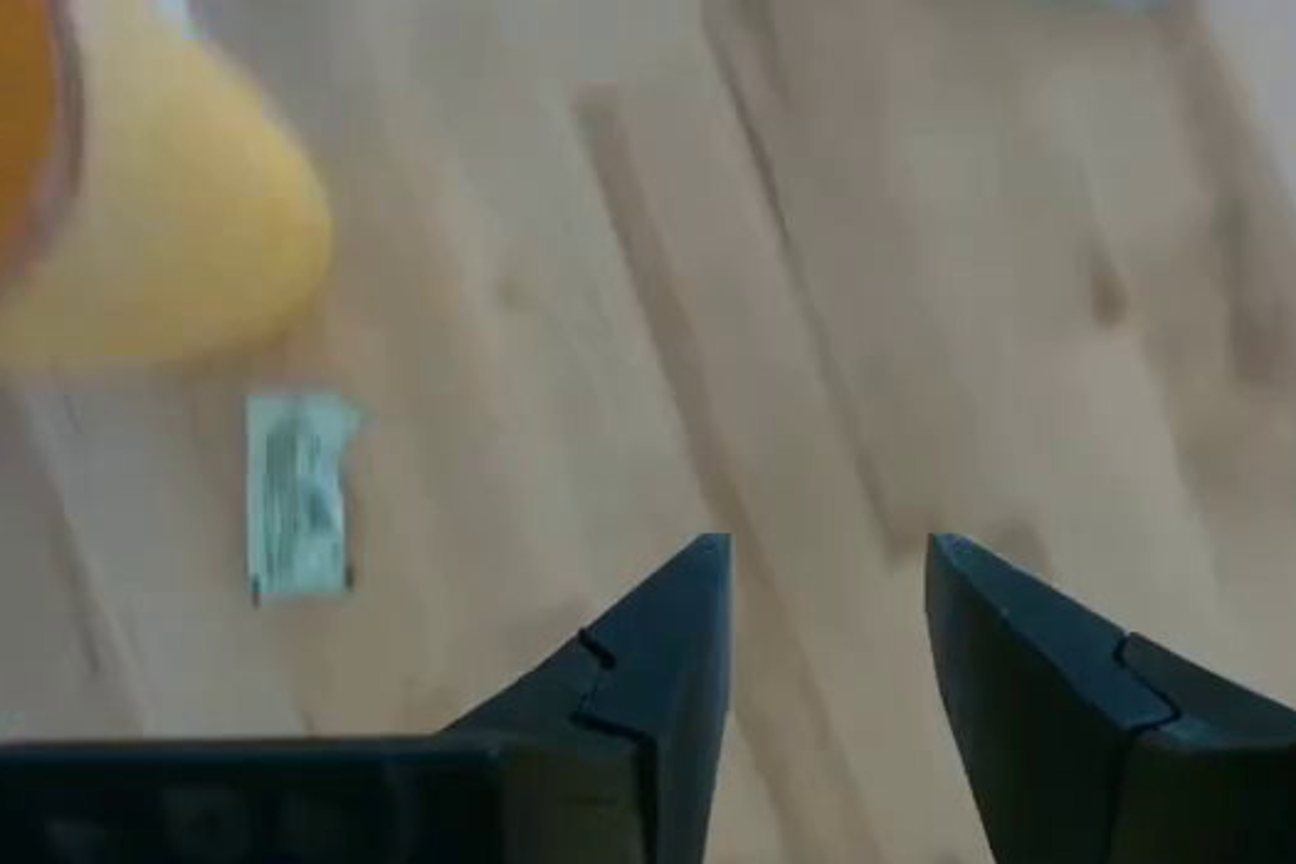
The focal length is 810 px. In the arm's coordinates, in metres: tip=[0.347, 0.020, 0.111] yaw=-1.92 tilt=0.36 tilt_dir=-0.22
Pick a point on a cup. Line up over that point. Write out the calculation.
Cup: at (134, 225)
Where the gripper would land: (827, 502)
Error right in the picture ≈ -0.125 m
Error up in the picture ≈ 0.057 m
Picture right, in the arm's axes = (cos(yaw), sin(yaw)) = (cos(-1.92), sin(-1.92)) = (-0.342, -0.940)
Picture up, in the arm's axes = (-sin(yaw), cos(yaw)) = (0.940, -0.342)
Move = error right × picture right + error up × picture up = -0.125 × (-0.342, -0.940) + 0.057 × (0.940, -0.342) = (0.096, 0.098) m
New position = tip + move = (0.347, 0.020) + (0.096, 0.098) = (0.443, 0.118) m
Length of the move = √(0.096² + 0.098²) = 0.137 m
Already lined up (within 0.02 m)? 0.137 ≥ 0.02, so no
